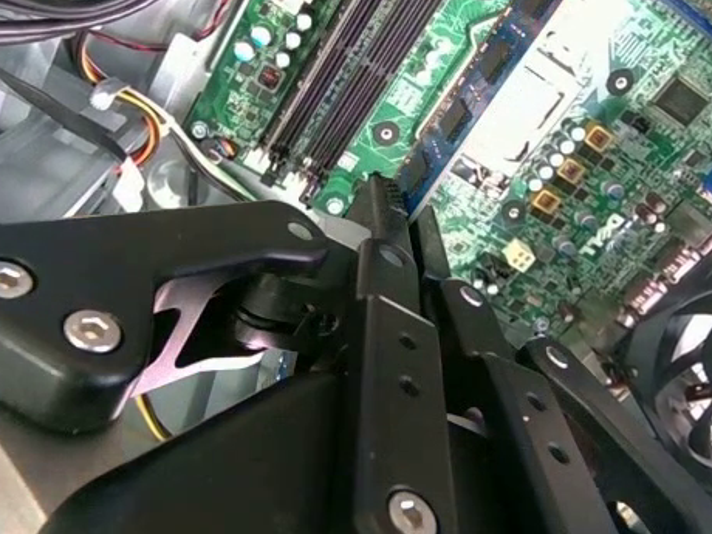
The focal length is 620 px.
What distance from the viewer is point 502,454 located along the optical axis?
8.9 cm

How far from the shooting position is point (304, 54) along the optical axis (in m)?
0.258

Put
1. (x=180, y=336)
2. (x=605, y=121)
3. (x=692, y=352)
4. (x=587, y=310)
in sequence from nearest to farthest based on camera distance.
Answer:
(x=180, y=336) < (x=692, y=352) < (x=605, y=121) < (x=587, y=310)

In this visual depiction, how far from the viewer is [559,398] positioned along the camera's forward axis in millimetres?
116

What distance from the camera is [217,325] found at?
11.3 cm

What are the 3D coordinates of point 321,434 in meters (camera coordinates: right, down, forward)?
(-0.005, 0.022, 0.081)

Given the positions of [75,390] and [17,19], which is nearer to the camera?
[75,390]

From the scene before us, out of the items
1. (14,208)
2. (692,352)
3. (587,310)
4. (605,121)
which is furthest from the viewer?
(587,310)

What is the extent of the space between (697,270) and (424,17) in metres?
0.158

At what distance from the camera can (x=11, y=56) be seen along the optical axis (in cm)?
21.0

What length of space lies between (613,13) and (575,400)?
0.674ft

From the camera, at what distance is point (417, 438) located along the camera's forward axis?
77 mm

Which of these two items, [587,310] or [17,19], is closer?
[17,19]

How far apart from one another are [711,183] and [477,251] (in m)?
0.114

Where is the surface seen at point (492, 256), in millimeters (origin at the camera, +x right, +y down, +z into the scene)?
(69, -6, 312)

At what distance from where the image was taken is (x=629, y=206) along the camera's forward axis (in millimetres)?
302

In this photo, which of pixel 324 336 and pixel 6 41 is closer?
pixel 324 336

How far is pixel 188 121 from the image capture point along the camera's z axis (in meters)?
0.278

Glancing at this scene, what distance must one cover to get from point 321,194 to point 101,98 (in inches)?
4.19

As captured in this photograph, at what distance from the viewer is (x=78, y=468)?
0.069m

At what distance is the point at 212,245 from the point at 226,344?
0.81 inches

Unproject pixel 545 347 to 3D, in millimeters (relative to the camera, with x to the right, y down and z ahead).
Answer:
(39, 17, 128)

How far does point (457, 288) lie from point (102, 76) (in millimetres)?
193
